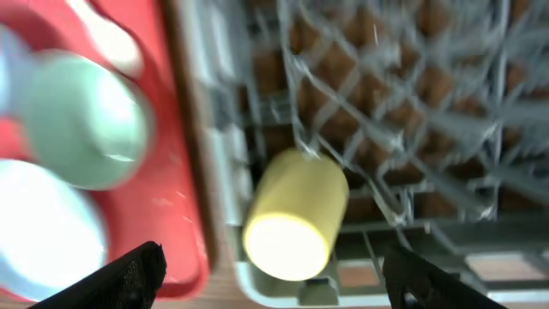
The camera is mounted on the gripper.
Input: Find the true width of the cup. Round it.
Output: 6 centimetres
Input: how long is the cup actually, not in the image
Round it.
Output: 10 centimetres
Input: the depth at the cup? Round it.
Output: 18 centimetres
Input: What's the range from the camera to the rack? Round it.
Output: 20 centimetres
